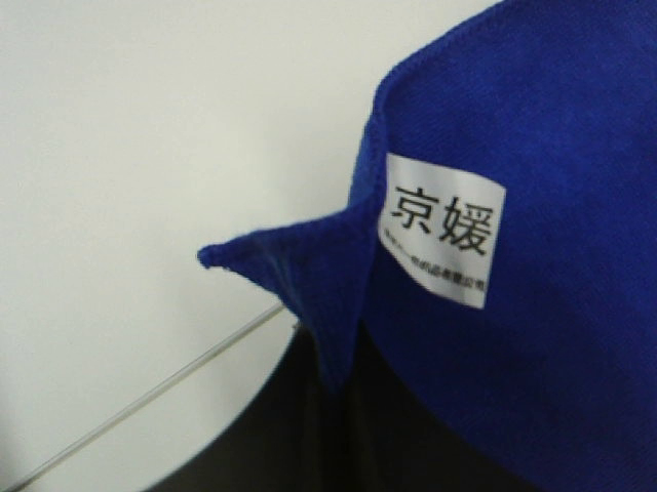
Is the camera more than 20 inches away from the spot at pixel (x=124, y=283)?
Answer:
no
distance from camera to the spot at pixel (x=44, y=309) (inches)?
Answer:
10.2 inches or so.
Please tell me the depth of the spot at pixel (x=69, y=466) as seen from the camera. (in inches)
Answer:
The depth is 8.7 inches.
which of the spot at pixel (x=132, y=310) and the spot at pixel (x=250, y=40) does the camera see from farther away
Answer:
The farther one is the spot at pixel (x=250, y=40).
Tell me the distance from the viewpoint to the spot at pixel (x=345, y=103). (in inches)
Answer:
10.5 inches, roughly.
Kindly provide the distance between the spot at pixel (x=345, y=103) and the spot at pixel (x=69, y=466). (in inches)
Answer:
roughly 8.3 inches
